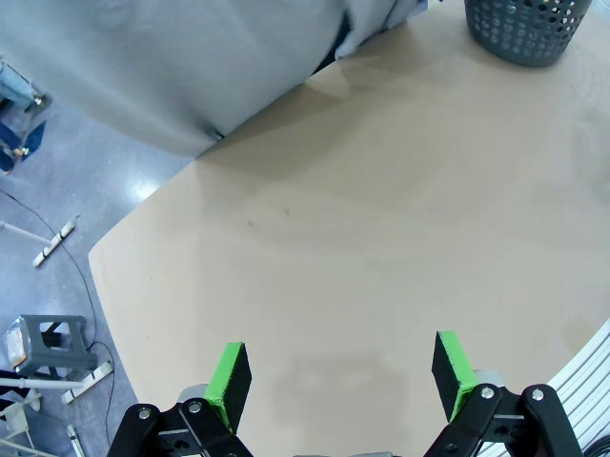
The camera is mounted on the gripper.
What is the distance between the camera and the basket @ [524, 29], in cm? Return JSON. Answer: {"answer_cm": 36.3}
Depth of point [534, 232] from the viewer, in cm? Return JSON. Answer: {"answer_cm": 37.8}
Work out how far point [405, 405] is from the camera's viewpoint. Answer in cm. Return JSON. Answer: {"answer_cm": 36.5}
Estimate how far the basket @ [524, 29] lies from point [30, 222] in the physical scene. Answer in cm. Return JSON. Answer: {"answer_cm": 279.0}
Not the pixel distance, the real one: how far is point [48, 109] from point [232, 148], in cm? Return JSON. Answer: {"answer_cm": 297.0}
